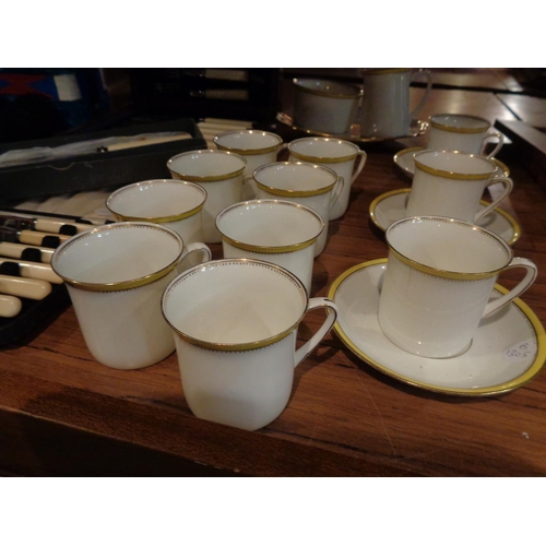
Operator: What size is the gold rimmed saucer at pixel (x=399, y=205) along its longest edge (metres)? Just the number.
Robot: 0.116
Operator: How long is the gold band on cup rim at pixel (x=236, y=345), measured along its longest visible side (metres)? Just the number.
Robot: 0.065
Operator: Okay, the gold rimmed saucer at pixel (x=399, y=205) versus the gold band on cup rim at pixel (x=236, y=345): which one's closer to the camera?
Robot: gold band on cup rim
